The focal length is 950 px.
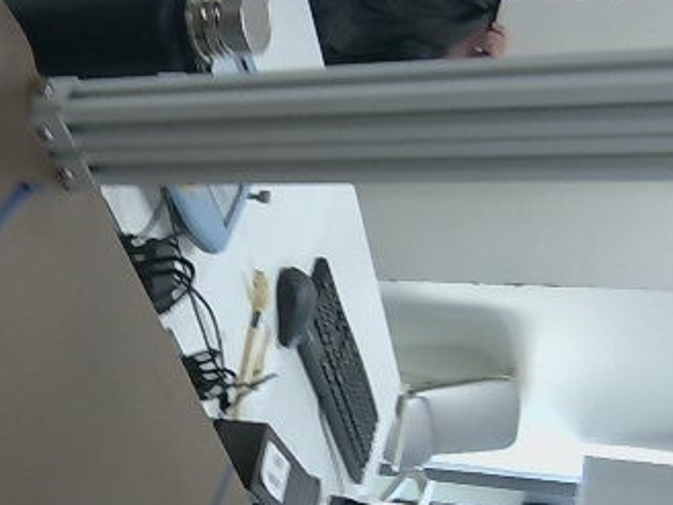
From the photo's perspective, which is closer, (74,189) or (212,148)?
(212,148)

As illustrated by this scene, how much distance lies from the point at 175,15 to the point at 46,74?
0.305ft

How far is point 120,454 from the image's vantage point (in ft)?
2.23

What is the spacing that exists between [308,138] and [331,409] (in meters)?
0.97

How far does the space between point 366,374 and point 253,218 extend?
519 mm

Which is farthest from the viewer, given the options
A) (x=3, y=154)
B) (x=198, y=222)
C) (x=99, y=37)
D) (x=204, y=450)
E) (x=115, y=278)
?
(x=198, y=222)

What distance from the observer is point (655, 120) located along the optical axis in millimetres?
465

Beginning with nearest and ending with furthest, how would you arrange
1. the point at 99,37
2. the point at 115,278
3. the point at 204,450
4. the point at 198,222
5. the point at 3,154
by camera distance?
1. the point at 3,154
2. the point at 99,37
3. the point at 115,278
4. the point at 204,450
5. the point at 198,222

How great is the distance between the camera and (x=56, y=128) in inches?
21.87

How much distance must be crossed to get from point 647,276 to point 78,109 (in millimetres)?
2027

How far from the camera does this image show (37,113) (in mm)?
556

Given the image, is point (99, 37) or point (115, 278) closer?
point (99, 37)

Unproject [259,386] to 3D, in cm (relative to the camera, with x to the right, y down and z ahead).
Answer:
(-9.8, 17.1, 120.2)

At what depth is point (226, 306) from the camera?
1.09m

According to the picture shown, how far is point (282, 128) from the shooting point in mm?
522

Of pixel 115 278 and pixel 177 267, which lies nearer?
pixel 115 278

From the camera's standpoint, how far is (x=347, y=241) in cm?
152.6

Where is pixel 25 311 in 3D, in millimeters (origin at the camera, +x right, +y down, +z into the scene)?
(-190, 35, 569)

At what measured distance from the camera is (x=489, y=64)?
1.625 ft

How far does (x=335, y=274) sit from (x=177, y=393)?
28.25 inches

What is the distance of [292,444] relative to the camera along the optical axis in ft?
4.32

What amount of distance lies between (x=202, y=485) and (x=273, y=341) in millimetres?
433

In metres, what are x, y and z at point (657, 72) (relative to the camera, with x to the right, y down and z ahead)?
(0.145, -0.081, 0.457)
